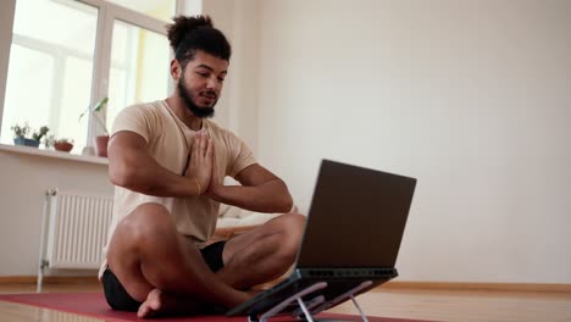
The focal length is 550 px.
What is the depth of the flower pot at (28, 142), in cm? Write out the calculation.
Edges: (13, 140), (39, 143)
Physical span ≈ 17.4 cm
Span in the image = √((39 - 13)² + (143 - 140)²) = 26 px
Depth = focal length × physical span / span in the image = 550 × 17.4 / 26 = 368.1 cm
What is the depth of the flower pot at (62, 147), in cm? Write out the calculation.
Edges: (53, 144), (73, 147)
Physical span ≈ 14.0 cm
Span in the image = √((73 - 53)² + (147 - 144)²) = 20 px
Depth = focal length × physical span / span in the image = 550 × 14.0 / 20 = 385.0 cm
